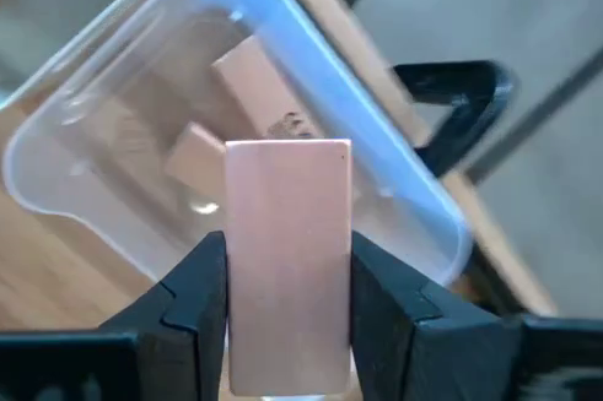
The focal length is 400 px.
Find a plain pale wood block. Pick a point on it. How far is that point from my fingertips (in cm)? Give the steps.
Where the fingertips would meet: at (281, 249), depth: about 10.9 cm
Plain pale wood block: at (286, 174), depth: about 9.2 cm
Ahead = object depth - fingertip depth = 9.2 - 10.9 = -1.7 cm
Right of the fingertips: about 0.0 cm
Down from the fingertips: about -2.0 cm
Distance = sqrt(ahead^2 + right^2 + down^2) = sqrt((-1.7)^2 + 0.0^2 + (-2.0)^2) = 2.6 cm
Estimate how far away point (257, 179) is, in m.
0.092
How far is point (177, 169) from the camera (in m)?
0.221
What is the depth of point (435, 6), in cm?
113.3
